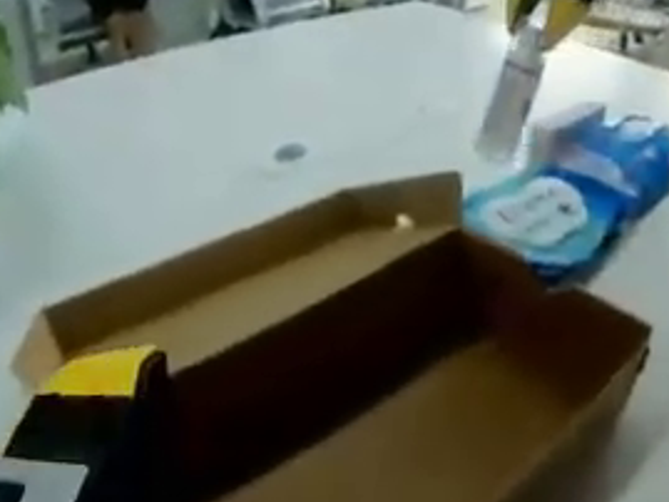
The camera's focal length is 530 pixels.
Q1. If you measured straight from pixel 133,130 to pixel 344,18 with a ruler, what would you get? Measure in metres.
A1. 0.661

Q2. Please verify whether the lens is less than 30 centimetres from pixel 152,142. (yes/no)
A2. No.

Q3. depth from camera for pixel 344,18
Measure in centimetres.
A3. 116.4

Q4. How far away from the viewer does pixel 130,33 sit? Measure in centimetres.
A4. 252.8

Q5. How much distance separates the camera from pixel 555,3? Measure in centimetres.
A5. 32.1

